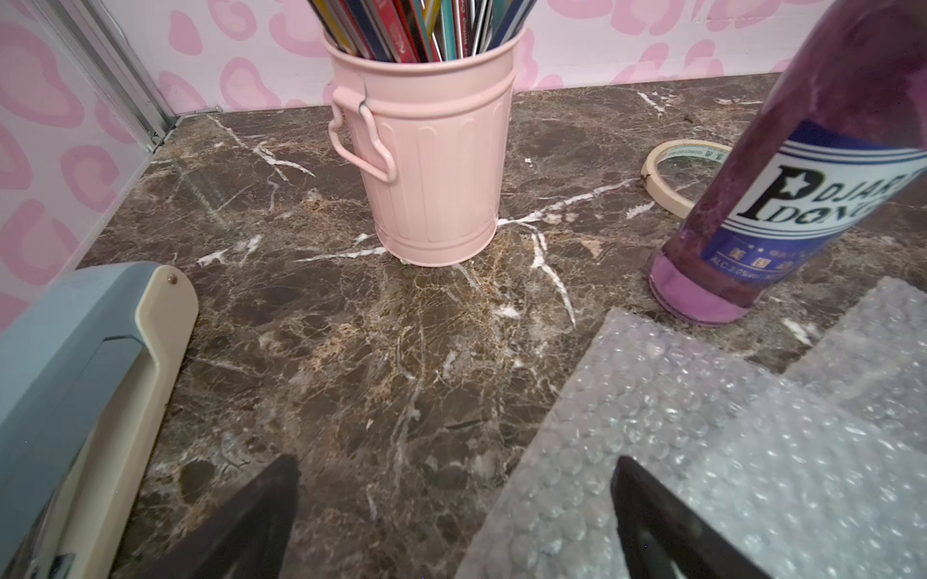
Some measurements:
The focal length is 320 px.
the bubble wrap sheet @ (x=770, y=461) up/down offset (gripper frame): 5 cm down.
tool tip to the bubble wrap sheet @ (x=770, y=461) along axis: 4 cm.
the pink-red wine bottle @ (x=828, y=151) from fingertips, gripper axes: 13 cm right / 8 cm up / 5 cm forward.
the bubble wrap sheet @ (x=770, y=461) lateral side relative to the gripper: Right.
